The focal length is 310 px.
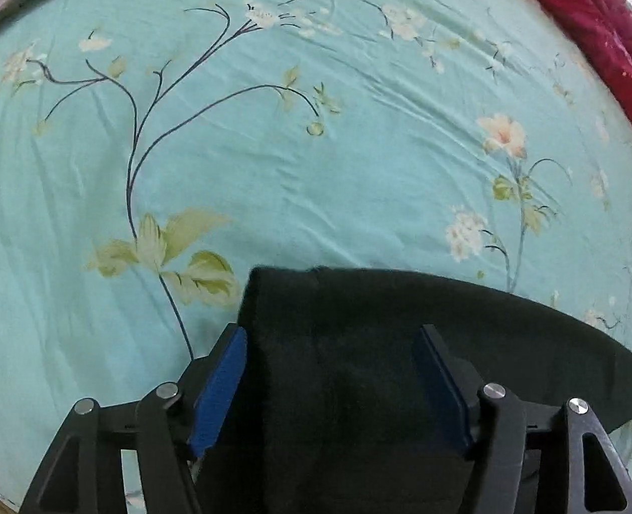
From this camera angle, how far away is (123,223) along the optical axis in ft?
0.410

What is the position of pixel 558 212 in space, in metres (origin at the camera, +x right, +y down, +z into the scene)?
(0.228, -0.041, 0.224)

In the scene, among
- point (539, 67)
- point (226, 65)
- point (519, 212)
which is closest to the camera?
point (226, 65)

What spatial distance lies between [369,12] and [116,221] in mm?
237

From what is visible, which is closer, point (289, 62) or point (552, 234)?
point (289, 62)

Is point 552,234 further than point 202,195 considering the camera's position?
Yes

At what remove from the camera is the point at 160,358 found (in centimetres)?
12.1

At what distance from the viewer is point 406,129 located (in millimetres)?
181

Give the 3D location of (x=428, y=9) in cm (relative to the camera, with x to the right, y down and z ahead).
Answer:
(10.7, -24.1, 21.5)

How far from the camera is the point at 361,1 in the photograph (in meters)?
0.191

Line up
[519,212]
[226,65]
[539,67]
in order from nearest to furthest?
[226,65]
[519,212]
[539,67]

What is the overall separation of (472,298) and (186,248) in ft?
0.513

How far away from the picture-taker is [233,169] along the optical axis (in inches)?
5.71

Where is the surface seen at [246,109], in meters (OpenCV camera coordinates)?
(-0.039, -0.079, 0.151)

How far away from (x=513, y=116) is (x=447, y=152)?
4.61 inches

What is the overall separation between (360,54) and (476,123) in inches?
4.10

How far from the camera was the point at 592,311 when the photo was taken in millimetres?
228

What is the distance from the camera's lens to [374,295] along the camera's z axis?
5.86 inches

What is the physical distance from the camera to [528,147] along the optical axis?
0.223 metres

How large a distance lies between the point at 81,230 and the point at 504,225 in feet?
0.861

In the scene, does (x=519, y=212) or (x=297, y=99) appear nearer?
(x=297, y=99)

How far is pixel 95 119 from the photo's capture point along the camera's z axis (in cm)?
12.5

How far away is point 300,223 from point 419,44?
18.8 cm
